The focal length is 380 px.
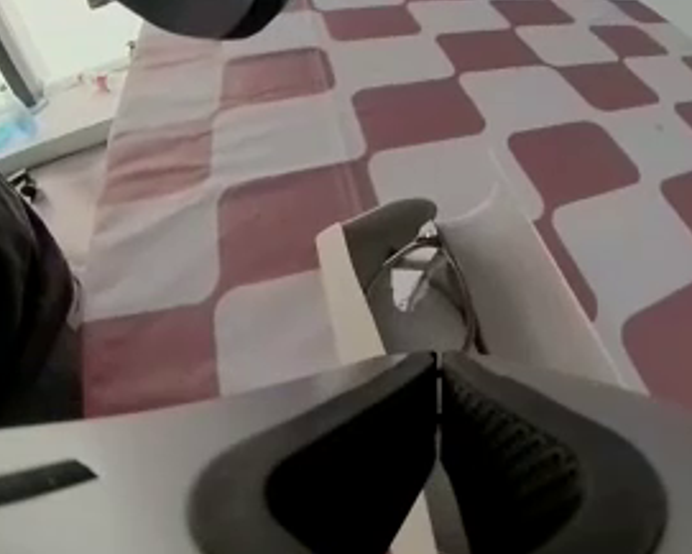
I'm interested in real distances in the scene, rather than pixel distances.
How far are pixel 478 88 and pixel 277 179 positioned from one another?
0.162 metres

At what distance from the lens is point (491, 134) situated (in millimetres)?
227

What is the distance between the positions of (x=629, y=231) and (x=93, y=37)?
180.9 cm

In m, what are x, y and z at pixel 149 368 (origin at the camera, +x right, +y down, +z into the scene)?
(-0.090, 0.045, 0.181)

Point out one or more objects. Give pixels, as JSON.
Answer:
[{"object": "glasses case", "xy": [524, 274]}]

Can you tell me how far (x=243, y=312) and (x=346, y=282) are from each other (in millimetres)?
53

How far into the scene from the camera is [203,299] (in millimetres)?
194

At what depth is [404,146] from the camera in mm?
227

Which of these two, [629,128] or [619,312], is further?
[629,128]

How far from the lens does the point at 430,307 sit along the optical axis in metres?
0.179

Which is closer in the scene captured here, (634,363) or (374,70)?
(634,363)

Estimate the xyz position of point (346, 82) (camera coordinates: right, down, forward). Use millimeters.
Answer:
(-4, -139, 259)

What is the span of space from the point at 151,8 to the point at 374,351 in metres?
0.133

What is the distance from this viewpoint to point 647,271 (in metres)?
0.174

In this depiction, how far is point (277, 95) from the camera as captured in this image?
0.257 metres

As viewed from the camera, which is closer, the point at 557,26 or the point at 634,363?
the point at 634,363

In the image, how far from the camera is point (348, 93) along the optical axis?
25.3cm

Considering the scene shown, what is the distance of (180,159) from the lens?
23.5 cm
